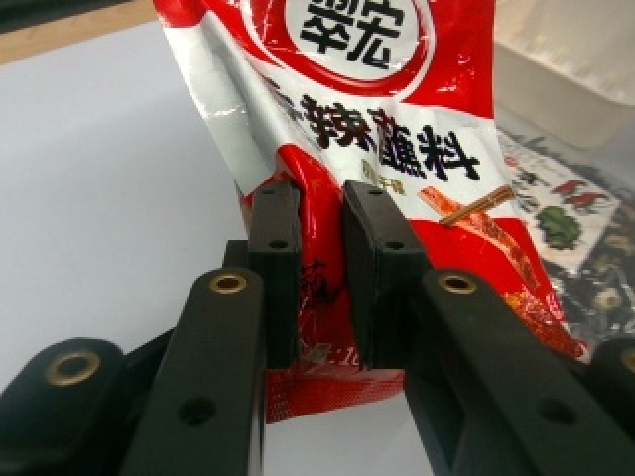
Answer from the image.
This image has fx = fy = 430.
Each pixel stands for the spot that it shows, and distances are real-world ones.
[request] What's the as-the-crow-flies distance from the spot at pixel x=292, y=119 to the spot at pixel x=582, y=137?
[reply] 306 mm
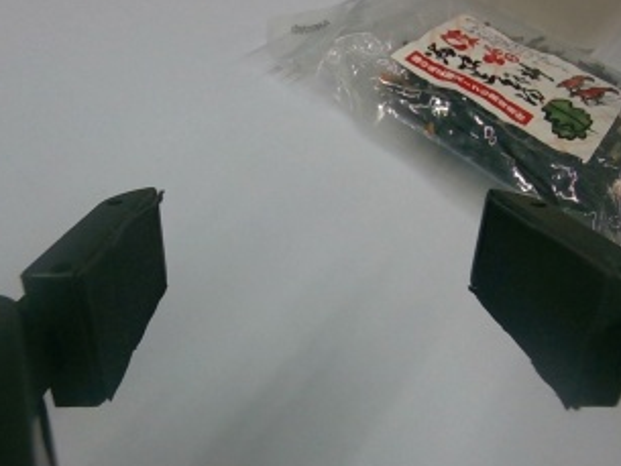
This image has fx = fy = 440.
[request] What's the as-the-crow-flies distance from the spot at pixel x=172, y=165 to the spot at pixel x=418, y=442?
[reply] 165 mm
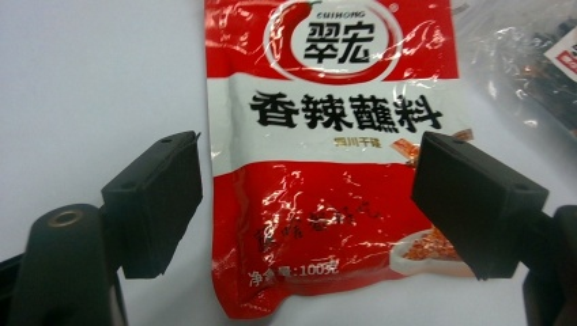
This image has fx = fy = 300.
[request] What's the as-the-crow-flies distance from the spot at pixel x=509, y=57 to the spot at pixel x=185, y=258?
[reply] 234 mm
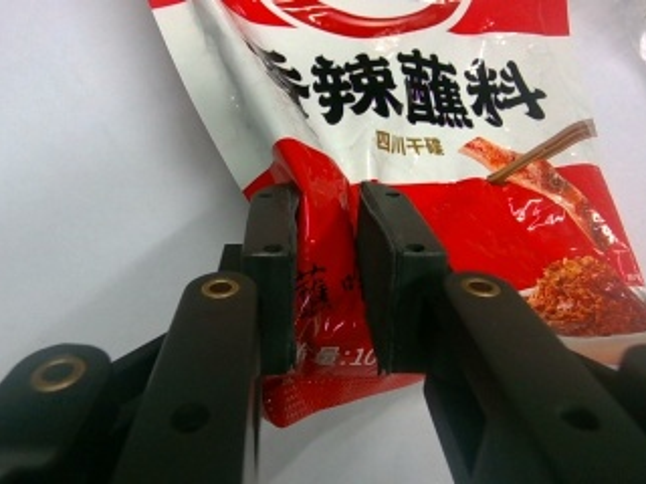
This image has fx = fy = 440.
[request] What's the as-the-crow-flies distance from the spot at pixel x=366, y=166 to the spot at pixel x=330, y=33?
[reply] 58 mm
